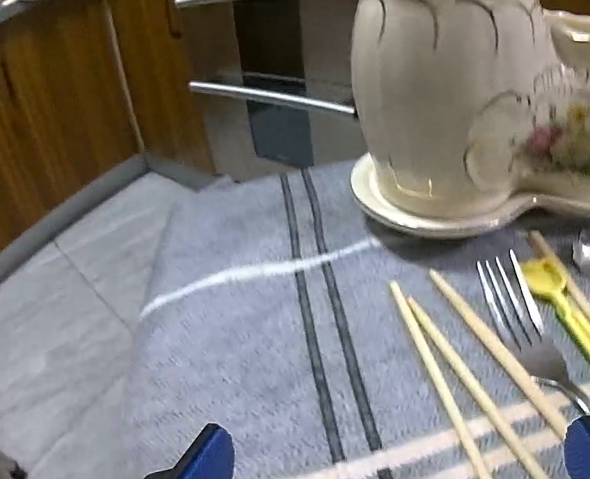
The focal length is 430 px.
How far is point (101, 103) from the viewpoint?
128.4 centimetres

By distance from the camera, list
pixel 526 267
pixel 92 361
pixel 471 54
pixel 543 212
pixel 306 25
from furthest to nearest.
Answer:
pixel 92 361
pixel 306 25
pixel 543 212
pixel 526 267
pixel 471 54

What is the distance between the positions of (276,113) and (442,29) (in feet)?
2.462

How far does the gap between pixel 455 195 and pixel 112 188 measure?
146.2cm

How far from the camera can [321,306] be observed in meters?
0.199

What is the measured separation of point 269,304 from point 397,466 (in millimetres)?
99

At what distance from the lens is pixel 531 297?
0.595 feet

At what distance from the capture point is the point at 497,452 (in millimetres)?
128

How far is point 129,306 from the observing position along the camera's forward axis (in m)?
0.989

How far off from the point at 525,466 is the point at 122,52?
57.72 inches

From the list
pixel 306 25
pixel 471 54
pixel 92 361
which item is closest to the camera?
pixel 471 54

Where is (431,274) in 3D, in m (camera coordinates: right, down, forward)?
(0.067, 0.017, 0.203)

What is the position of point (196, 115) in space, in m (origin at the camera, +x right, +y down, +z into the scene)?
(-0.271, -0.331, 1.091)

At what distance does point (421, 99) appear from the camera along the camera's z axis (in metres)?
0.165

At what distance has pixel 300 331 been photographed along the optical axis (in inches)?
7.43

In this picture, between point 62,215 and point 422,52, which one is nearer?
point 422,52

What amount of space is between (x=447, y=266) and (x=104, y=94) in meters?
1.392

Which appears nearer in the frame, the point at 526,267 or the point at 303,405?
the point at 303,405

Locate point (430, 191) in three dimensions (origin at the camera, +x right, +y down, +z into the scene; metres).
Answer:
(0.065, -0.024, 0.201)

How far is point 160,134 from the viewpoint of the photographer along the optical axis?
1.313 m

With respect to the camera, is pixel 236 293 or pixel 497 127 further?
pixel 236 293

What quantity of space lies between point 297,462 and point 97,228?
4.415ft

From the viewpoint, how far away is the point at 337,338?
0.183 meters
